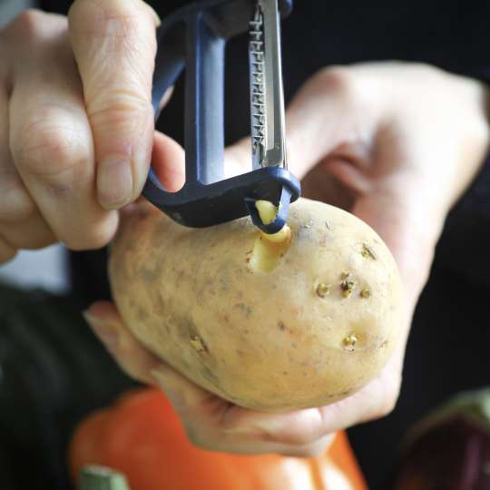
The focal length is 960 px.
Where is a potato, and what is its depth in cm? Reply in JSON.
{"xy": [262, 305], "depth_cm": 30.2}
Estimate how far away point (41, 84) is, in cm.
33.2
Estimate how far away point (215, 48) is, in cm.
35.3
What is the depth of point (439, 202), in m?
0.40
